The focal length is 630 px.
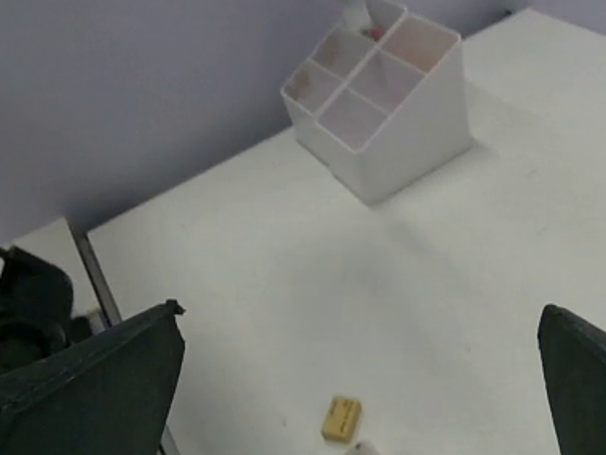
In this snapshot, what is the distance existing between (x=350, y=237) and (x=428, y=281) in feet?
0.361

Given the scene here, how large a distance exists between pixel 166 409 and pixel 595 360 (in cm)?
9.4

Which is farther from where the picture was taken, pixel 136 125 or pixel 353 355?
pixel 136 125

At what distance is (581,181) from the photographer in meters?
0.607

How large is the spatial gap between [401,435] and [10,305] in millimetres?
300

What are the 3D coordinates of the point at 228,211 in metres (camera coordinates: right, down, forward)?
(-0.083, -0.018, 0.739)

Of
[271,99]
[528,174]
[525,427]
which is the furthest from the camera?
[271,99]

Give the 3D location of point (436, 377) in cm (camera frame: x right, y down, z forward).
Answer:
(10.7, 12.1, 49.3)

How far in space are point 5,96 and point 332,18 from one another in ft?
1.322

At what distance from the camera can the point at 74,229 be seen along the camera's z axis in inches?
32.16

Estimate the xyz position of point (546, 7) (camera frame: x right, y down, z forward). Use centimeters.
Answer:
(35.1, -32.0, 87.4)

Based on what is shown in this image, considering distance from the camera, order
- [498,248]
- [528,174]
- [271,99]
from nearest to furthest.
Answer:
[498,248], [528,174], [271,99]

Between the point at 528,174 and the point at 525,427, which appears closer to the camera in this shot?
the point at 525,427

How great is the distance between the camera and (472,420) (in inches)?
17.91

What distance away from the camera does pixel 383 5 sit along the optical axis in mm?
728

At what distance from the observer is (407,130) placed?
2.090 feet

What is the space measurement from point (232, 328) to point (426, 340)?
188 millimetres

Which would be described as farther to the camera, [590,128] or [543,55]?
[543,55]

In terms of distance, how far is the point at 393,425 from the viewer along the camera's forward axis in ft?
1.551

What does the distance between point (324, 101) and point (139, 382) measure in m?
0.634

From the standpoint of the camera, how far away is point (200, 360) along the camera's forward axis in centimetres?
58.3

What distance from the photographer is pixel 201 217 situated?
745 millimetres

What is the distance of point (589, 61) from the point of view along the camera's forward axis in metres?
0.761
